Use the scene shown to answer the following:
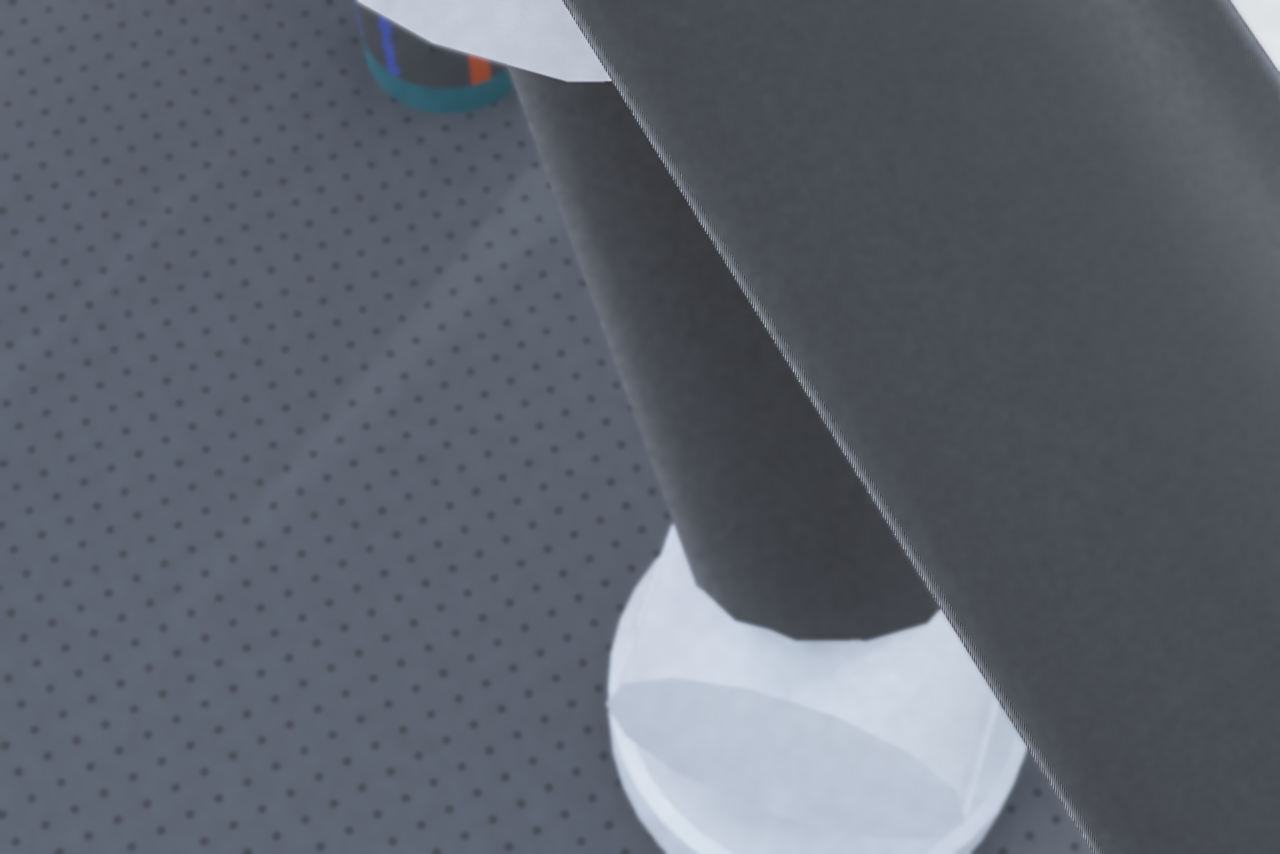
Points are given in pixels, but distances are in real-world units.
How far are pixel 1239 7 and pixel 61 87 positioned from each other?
39.9 cm

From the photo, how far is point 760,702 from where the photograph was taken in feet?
1.748

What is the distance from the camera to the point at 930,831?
0.575 meters

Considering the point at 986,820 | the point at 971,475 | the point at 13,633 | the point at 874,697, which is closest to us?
the point at 971,475

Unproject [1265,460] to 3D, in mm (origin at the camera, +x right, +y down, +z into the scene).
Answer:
(68, 4, 250)

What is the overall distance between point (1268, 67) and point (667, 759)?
350 millimetres

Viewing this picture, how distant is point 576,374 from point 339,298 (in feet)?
0.267

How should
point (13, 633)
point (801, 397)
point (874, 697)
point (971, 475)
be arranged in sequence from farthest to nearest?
point (13, 633) > point (874, 697) > point (801, 397) > point (971, 475)

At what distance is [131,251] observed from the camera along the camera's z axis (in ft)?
2.468

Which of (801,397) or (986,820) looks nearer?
(801,397)

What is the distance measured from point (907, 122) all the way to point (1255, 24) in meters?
0.556

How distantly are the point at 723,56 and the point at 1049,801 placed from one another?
0.443m

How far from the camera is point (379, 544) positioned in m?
0.708

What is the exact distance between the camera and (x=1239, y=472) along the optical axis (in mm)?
250

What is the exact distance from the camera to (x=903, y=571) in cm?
51.2

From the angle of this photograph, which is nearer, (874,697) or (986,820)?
(874,697)

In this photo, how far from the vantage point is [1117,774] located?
0.861 ft

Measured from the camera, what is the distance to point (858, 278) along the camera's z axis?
26.7cm

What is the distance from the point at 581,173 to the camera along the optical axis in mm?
382

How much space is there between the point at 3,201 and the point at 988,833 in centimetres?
37.6

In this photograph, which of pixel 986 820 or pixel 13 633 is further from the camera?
pixel 13 633

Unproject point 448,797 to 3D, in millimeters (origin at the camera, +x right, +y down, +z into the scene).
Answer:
(-56, 108, 674)

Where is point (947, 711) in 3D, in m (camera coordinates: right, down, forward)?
(0.072, 0.067, 0.541)
